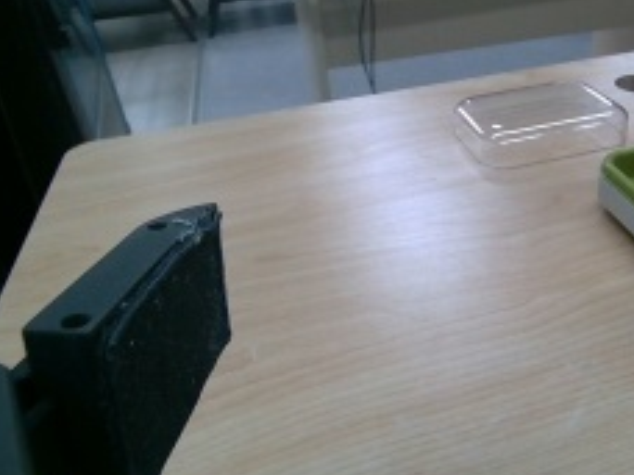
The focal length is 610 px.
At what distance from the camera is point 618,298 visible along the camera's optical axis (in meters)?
0.32

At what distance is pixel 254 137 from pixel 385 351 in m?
0.30

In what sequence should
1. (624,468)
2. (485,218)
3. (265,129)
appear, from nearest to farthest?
(624,468)
(485,218)
(265,129)

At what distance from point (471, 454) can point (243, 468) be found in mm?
102

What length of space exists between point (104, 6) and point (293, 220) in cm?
242.0

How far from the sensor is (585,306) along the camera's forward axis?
319 mm

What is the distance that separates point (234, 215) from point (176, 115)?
1674mm

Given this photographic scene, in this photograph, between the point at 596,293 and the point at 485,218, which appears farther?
the point at 485,218

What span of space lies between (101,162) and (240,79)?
5.674 feet

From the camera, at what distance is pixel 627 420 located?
10.13 inches

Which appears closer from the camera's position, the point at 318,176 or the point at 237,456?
the point at 237,456

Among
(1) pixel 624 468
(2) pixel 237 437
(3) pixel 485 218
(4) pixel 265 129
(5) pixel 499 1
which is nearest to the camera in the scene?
(1) pixel 624 468

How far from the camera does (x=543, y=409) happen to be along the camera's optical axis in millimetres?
271

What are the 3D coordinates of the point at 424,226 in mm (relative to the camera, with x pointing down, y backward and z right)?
(-8, -406, 73)

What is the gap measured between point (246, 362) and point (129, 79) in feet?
7.45

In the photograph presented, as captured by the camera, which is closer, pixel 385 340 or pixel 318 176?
pixel 385 340

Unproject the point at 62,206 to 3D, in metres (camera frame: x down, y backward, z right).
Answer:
(-0.025, -0.509, -0.198)

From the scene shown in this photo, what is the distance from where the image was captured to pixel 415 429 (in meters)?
0.28

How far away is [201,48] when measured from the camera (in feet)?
8.58

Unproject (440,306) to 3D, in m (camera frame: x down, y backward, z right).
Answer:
(0.040, -0.339, 0.071)

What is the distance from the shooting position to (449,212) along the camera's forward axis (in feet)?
1.37

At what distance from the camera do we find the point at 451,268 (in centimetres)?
36.7

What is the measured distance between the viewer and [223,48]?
101.30 inches
